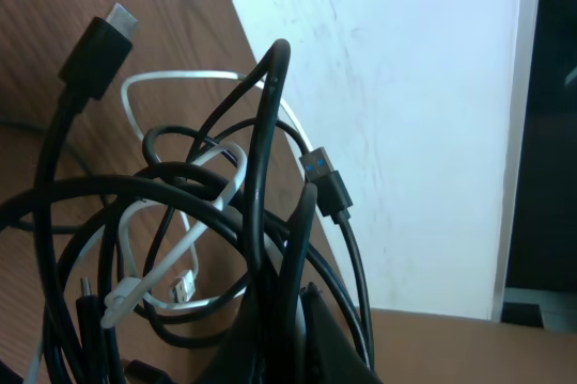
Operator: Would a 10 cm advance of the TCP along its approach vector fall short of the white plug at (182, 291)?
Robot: Yep
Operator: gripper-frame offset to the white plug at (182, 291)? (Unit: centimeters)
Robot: Left: 11.7 cm, down: 20.1 cm and forward: 23.1 cm
